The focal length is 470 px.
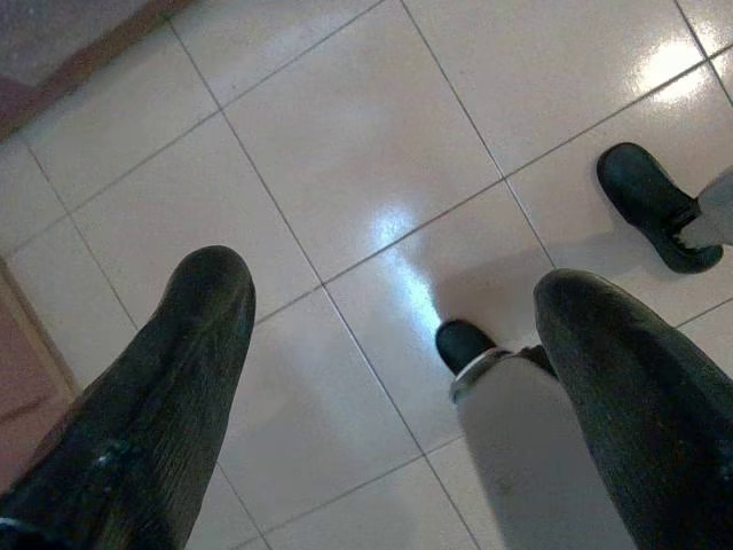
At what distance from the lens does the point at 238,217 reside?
2.125 feet

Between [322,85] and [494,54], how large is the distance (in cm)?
22.2

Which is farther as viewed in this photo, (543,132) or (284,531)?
(284,531)

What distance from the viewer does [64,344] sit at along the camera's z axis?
69.3cm

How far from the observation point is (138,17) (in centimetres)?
58.7

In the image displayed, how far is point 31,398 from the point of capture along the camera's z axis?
1.976ft

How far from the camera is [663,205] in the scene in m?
0.56

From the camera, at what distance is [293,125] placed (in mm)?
624

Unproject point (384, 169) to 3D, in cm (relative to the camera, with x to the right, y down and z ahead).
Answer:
(1.8, -13.8, 61.6)

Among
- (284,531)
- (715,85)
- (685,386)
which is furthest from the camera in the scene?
(284,531)

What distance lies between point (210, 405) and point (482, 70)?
605 millimetres

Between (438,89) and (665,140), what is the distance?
0.941ft

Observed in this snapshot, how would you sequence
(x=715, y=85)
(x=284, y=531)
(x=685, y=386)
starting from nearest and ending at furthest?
(x=685, y=386)
(x=715, y=85)
(x=284, y=531)

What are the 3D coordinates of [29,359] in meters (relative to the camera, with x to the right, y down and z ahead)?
(-0.466, 0.117, 0.634)

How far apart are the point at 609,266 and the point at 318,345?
398mm

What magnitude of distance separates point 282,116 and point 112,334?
1.327 ft

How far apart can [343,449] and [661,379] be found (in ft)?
2.12

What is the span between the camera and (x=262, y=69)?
61.9cm

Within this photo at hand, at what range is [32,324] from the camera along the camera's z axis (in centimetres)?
66.9

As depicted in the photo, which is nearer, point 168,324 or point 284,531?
point 168,324

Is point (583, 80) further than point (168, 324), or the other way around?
point (583, 80)

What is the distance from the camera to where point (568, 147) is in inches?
23.05

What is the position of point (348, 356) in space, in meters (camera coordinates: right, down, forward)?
(-0.030, 0.115, 0.648)
